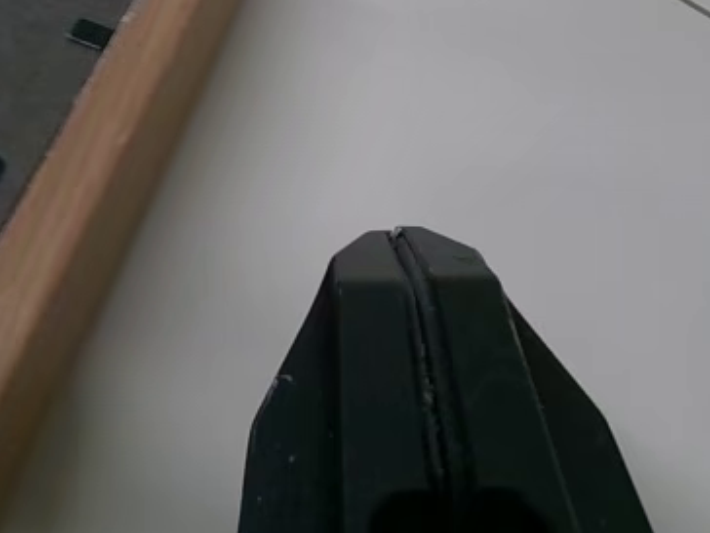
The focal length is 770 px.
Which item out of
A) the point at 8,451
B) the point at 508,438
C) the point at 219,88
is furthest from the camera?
the point at 219,88

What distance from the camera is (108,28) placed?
0.118m

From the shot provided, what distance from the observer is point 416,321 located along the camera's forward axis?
71mm

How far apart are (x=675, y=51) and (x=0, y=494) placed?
0.150 metres

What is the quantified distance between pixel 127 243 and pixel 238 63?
0.044 metres

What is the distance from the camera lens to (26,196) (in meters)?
0.102

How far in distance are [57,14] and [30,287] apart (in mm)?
49

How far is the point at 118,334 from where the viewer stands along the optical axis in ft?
0.383

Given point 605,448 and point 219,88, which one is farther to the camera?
point 219,88

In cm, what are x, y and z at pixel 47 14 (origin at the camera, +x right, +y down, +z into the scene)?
(-4.9, -4.0, 11.8)

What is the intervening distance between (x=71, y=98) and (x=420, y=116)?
64 mm

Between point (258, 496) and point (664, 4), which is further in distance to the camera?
point (664, 4)

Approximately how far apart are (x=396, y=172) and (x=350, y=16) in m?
0.038

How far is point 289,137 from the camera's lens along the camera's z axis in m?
0.137

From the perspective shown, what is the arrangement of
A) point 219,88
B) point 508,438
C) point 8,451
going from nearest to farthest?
1. point 508,438
2. point 8,451
3. point 219,88

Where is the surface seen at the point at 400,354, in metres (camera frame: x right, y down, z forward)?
(0.004, 0.007, 0.068)

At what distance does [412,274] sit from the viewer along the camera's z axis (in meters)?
0.077

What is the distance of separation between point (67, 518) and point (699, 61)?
0.484ft

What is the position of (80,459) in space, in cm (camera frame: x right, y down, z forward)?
(-3.8, 2.7, 10.8)

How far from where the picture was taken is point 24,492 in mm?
104

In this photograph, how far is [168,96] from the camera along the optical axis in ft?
0.397

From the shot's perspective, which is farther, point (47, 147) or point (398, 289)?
point (47, 147)

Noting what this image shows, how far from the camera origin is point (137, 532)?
0.343 feet
